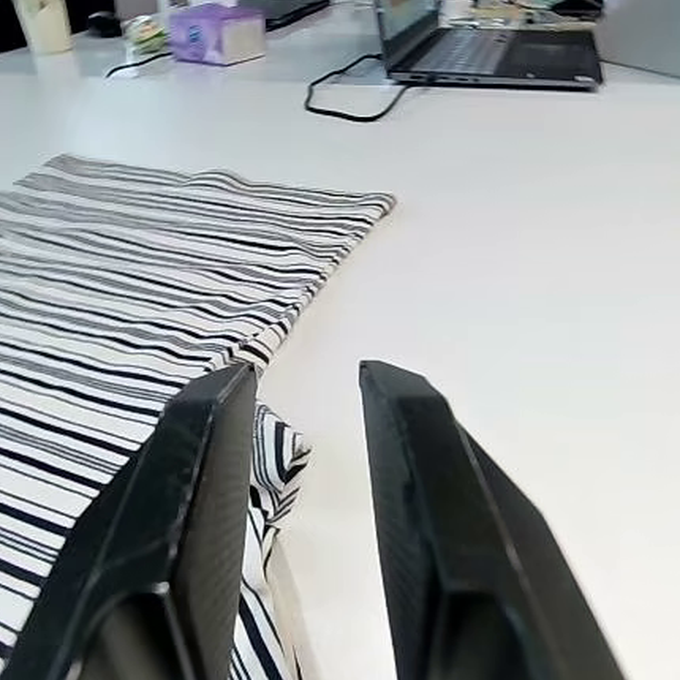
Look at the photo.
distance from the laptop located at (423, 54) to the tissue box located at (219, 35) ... 29.5 centimetres
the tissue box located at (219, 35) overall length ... 14.5 centimetres
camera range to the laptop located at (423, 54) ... 67.8 centimetres
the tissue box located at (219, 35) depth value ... 69.8 centimetres
